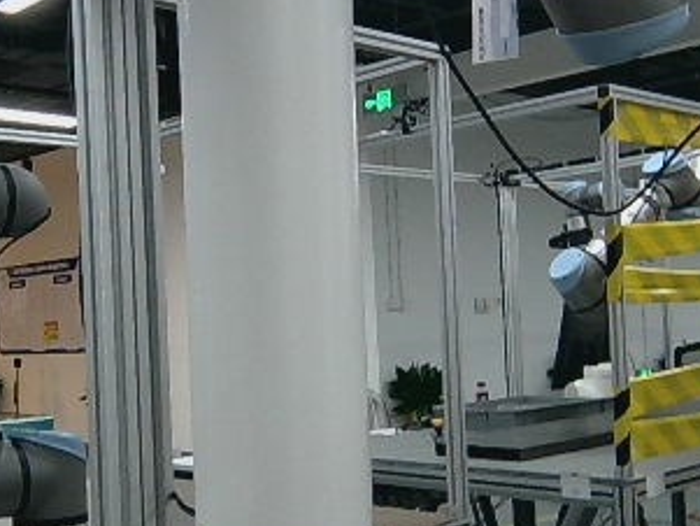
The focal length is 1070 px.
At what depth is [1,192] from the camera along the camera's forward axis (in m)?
1.600

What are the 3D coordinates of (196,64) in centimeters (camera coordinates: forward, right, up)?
(70.6, -10.1, 13.1)

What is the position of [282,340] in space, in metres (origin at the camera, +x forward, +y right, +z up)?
(0.689, -0.044, -0.050)

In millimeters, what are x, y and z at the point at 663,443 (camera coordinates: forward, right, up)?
(2702, 776, -448)

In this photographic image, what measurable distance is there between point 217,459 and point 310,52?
27.2 centimetres

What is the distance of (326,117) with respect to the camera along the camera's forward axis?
710 millimetres

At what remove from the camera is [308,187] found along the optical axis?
69.9 cm

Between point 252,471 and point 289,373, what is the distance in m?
0.067

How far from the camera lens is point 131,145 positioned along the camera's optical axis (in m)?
0.824

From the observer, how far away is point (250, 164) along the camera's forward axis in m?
0.690

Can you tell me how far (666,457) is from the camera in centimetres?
271.9

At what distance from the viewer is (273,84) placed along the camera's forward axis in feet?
2.274

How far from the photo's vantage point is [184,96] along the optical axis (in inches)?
28.19

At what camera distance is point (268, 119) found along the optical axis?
0.691 metres
